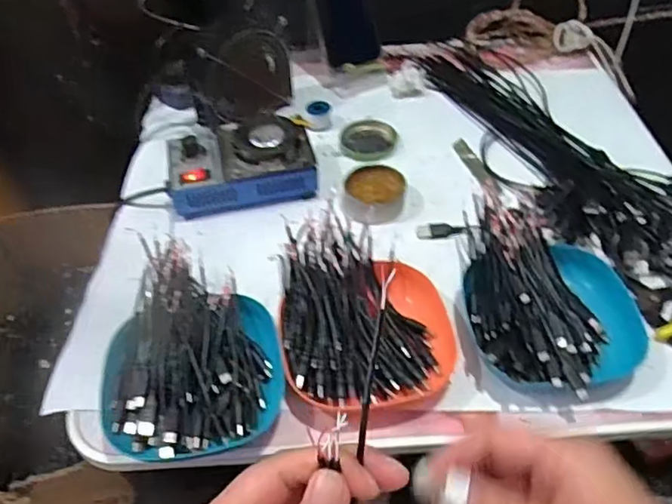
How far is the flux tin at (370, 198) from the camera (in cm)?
61.1
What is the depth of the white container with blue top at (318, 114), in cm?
71.5
